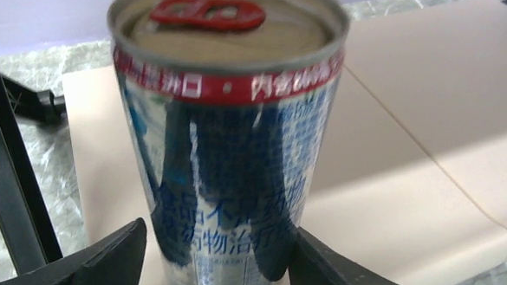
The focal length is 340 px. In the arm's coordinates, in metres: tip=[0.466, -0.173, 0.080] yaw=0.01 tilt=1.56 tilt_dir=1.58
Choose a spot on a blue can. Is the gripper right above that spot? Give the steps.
Blue can: at (213, 182)
Going straight down, the gripper lands at: (215, 270)
Offset right in the picture ≈ 0.002 m
Offset up in the picture ≈ -0.022 m (measured in the arm's xy plane; from this camera angle, the point appears above the landing spot)
Picture right, in the arm's axes = (cos(yaw), sin(yaw)) = (cos(0.01), sin(0.01)) = (1.000, 0.010)
Picture up, in the arm's axes = (-sin(yaw), cos(yaw)) = (-0.010, 1.000)
Move = offset right × picture right + offset up × picture up = 0.002 × (1.000, 0.010) + (-0.022) × (-0.010, 1.000) = (0.002, -0.022) m
Goal = tip + move = (0.466, -0.173) + (0.002, -0.022) = (0.468, -0.195) m
Distance to move = √(0.002² + (-0.022)²) = 0.022 m
Lined up (within 0.02 m)? 0.022 ≥ 0.02, so no
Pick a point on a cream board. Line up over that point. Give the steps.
Cream board: at (384, 205)
Going straight down, the gripper lands at: (215, 270)
Offset right in the picture ≈ 0.102 m
Offset up in the picture ≈ 0.045 m
Picture right, in the arm's axes = (cos(yaw), sin(yaw)) = (cos(0.01), sin(0.01)) = (1.000, 0.010)
Picture up, in the arm's axes = (-sin(yaw), cos(yaw)) = (-0.010, 1.000)
Move = offset right × picture right + offset up × picture up = 0.102 × (1.000, 0.010) + 0.045 × (-0.010, 1.000) = (0.102, 0.046) m
Goal = tip + move = (0.466, -0.173) + (0.102, 0.046) = (0.568, -0.127) m
Distance to move = √(0.102² + 0.046²) = 0.112 m
Lined up before the move (within 0.02 m)? 0.112 ≥ 0.02, so no
